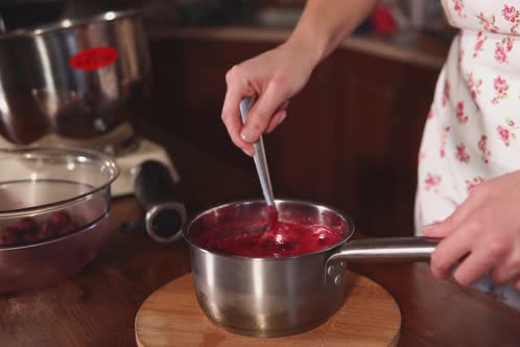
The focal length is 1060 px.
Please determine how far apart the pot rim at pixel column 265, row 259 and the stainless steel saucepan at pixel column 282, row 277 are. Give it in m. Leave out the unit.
0.025
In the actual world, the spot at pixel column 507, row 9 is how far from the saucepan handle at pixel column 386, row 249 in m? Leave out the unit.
0.353
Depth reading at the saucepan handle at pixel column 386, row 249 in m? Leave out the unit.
0.982
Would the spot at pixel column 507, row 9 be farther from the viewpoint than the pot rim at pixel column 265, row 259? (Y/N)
Y
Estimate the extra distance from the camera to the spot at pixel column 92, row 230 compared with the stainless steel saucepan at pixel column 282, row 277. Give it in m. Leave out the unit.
0.177
